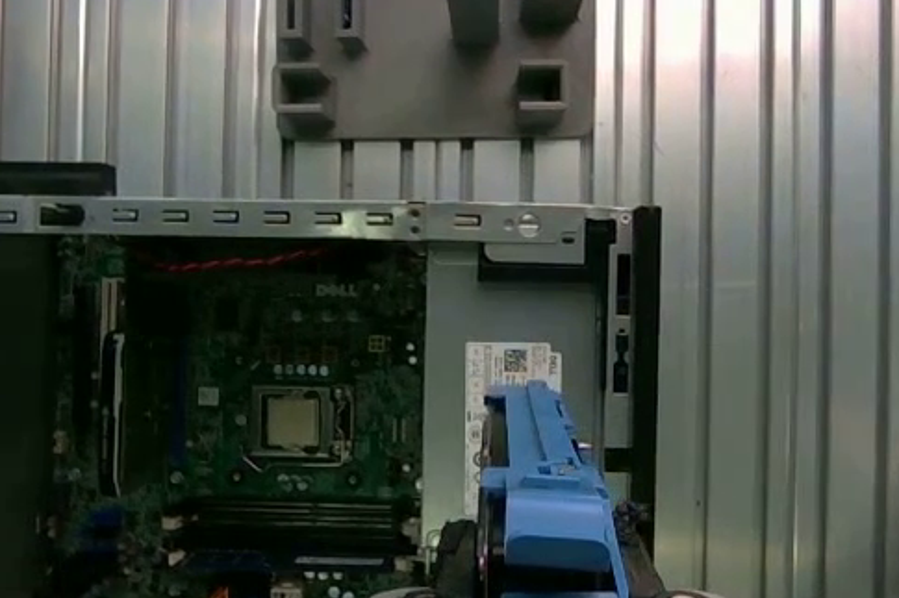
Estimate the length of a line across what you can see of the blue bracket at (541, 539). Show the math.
True size: about 1.8 cm
Endpoints: (502, 543), (614, 532)
Apparent size = sqrt((614 - 502)^2 + (543 - 532)^2) = 113 px
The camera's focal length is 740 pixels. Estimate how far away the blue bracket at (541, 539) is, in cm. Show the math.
Depth = focal length * true size / apparent size = 740 * 1.8 / 113 = 11.8 cm
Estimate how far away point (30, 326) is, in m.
0.446
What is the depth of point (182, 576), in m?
0.462
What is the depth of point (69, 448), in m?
0.468
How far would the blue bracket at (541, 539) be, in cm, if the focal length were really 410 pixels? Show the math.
Depth = focal length * true size / apparent size = 410 * 1.8 / 113 = 6.5 cm
